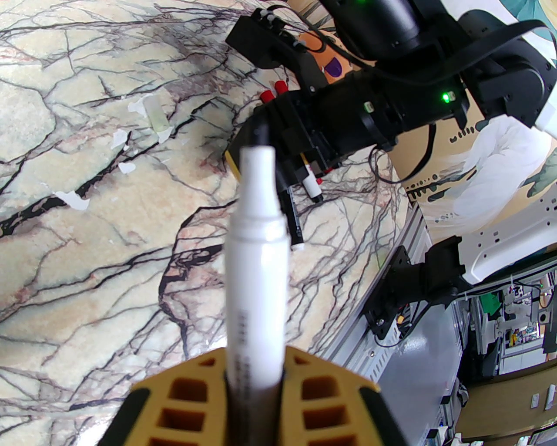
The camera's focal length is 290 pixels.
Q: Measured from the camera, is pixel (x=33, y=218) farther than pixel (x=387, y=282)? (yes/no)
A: No
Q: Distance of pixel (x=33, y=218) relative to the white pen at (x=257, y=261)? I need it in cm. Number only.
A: 20.2
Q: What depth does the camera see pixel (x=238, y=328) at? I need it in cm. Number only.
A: 6.0
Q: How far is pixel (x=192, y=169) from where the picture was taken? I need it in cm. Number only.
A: 27.5
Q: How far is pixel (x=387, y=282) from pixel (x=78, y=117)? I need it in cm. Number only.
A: 46.8
